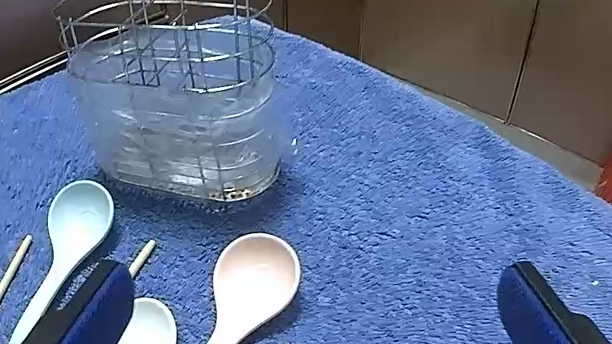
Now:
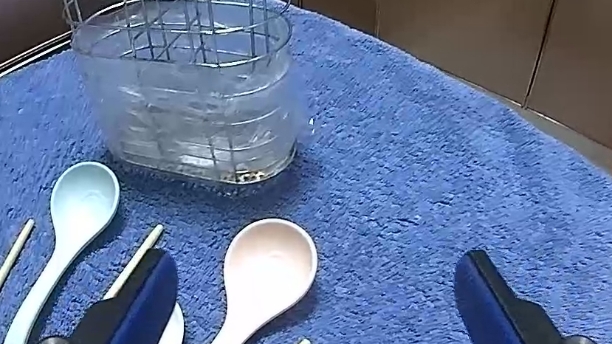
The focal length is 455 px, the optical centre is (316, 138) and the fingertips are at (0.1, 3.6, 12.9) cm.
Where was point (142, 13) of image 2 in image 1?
[133, 39]
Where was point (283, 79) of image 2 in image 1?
[267, 102]
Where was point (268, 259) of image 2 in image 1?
[254, 271]
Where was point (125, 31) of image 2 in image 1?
[118, 57]
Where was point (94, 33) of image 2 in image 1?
[88, 58]
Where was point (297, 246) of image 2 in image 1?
[281, 259]
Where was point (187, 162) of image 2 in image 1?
[177, 180]
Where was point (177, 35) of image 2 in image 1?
[167, 62]
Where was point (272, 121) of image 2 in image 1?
[256, 142]
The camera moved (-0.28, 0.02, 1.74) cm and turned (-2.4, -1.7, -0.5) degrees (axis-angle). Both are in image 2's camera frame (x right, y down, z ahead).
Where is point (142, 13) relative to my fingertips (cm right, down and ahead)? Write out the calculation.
In image 1: (133, 39)
Lens distortion: too large to triangulate
Depth ≈ 25.6 cm
Right of the camera ≈ -10.6 cm
Down from the camera ≈ -7.6 cm
Offset = (right, down, depth) − fingertips = (-10.6, -7.6, 25.6) − (0.1, 3.6, 12.9) = (-10.7, -11.2, 12.7) cm
Between the fingers? no
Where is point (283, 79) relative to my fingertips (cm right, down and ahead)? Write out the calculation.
In image 1: (267, 102)
Lens distortion: small
Without the rotation = (267, 102) rotated by (2.4, 1.7, 0.5) degrees = (281, 83)
Parallax in y = 83 − 79 = 4 px, too small to triangulate
Depth ≈ 25.8 cm
Right of the camera = (x − centre x) × depth / focal length = (283 − 316) × 25.8 / 455 = -1.9 cm
Down from the camera = (y − centre y) × depth / focal length = (79 − 138) × 25.8 / 455 = -3.3 cm
Offset = (right, down, depth) − fingertips = (-1.9, -3.3, 25.8) − (0.1, 3.6, 12.9) = (-2.0, -6.9, 12.9) cm
Between the fingers? no
